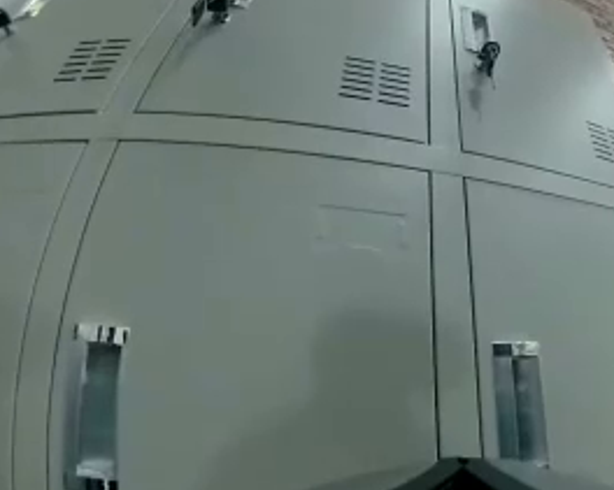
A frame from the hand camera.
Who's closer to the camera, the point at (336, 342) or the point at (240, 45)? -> the point at (336, 342)
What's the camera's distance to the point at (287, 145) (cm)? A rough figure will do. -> ~30cm
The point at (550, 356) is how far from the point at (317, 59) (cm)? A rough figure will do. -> ~35cm
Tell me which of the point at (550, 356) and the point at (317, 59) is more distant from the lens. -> the point at (317, 59)
